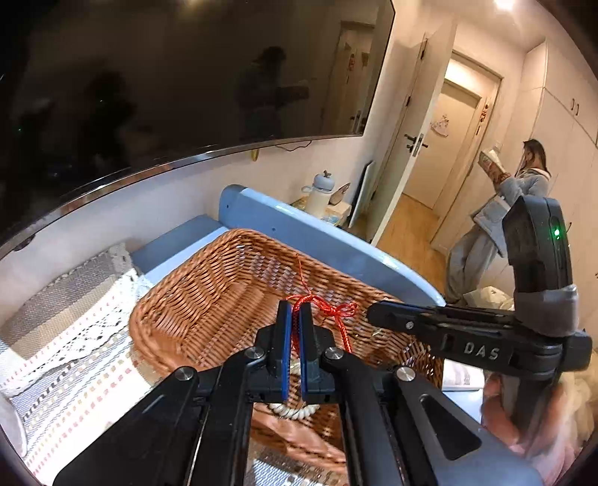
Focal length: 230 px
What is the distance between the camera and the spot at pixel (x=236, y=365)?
Around 74 millimeters

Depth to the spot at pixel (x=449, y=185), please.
Around 2684 millimeters

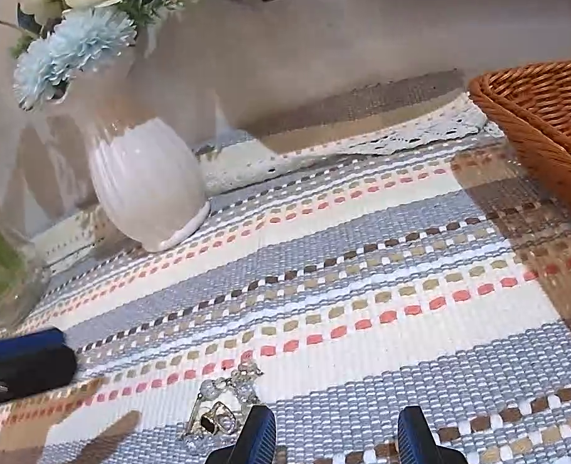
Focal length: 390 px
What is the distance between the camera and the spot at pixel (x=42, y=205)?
Around 463 millimeters

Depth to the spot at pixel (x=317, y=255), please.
Around 244 millimeters

